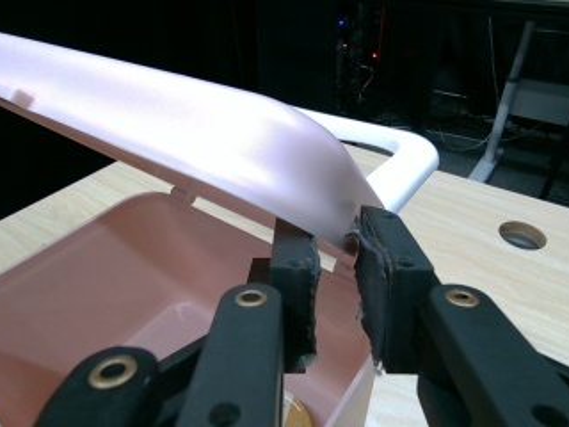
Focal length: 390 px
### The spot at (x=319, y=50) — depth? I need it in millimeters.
around 1551mm

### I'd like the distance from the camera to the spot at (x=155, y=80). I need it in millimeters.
around 94mm

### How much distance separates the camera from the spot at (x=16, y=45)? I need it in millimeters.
around 128mm

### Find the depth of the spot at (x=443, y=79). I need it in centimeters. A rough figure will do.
around 202cm

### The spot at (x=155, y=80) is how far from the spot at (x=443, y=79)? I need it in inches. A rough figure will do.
around 88in

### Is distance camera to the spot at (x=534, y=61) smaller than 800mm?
no

